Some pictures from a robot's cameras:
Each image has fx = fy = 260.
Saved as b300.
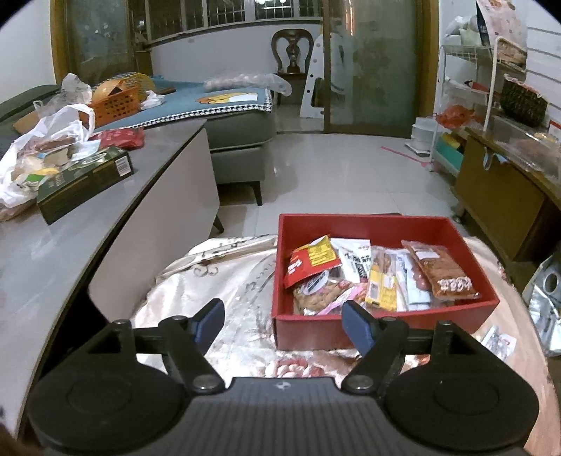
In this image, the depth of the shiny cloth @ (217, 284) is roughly 37.0 cm.
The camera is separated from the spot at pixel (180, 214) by 52.3 cm.
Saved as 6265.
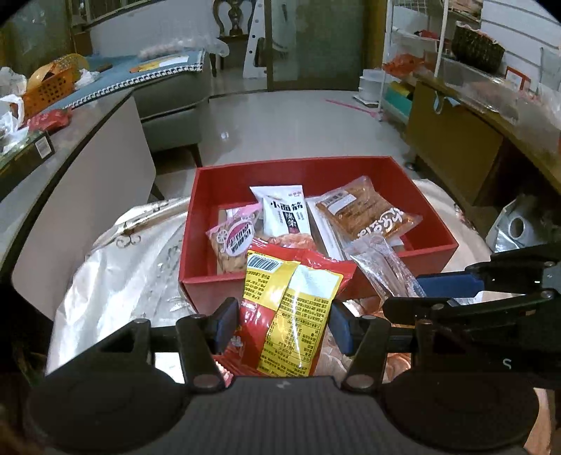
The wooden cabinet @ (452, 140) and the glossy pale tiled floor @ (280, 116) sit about 91.4 cm from each other.
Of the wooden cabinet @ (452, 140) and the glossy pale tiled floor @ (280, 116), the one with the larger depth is the glossy pale tiled floor.
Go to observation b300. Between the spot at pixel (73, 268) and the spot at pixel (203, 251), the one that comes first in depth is the spot at pixel (73, 268).
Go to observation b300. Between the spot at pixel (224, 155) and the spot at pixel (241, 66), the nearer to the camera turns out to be the spot at pixel (224, 155).
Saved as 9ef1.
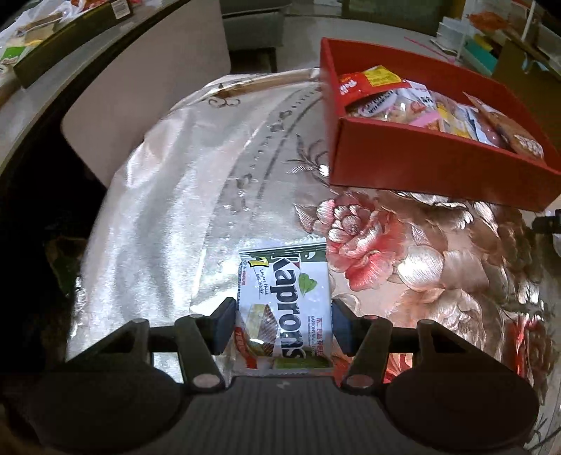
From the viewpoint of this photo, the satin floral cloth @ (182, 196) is 20.9 cm away.
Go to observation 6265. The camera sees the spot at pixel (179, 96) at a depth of 66.2 cm.
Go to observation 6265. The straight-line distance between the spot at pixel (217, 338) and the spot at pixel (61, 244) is 33.5 cm.
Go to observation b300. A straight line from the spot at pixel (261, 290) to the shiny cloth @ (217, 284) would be 6.4 cm long.
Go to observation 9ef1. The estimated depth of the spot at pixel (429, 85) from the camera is 25.9 cm.
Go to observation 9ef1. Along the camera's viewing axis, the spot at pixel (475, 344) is 15.0 cm out.
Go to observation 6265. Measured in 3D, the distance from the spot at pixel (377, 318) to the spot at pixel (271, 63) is 188.7 cm.
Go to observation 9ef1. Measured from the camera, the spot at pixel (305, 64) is 82.6 cm away.
